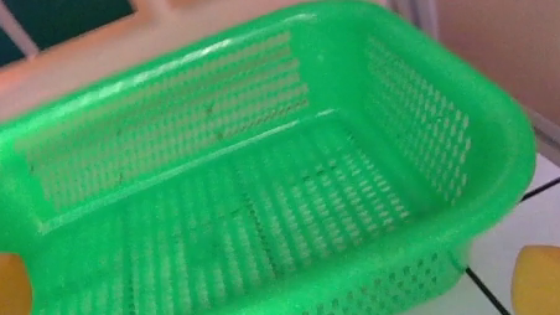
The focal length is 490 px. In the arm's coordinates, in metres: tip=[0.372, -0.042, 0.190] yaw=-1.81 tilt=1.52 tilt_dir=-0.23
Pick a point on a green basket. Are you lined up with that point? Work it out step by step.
Green basket: pixel (273, 187)
Going straight down, the gripper lands: below the image
Gap right in the image ≈ -0.043 m
Gap up in the image ≈ 0.225 m
Image right, in the arm's axes = (cos(yaw), sin(yaw)) = (cos(-1.81), sin(-1.81)) = (-0.237, -0.972)
Image up, in the arm's axes = (-sin(yaw), cos(yaw)) = (0.972, -0.237)
Move = gap right * image right + gap up * image up = -0.043 * (-0.237, -0.972) + 0.225 * (0.972, -0.237) = (0.229, -0.012) m
New position = tip + move = (0.372, -0.042) + (0.229, -0.012) = (0.601, -0.054) m
Distance to move = sqrt(0.229^2 + (-0.012)^2) = 0.229 m
Lined up (within 0.02 m)? 0.229 >= 0.02, so no
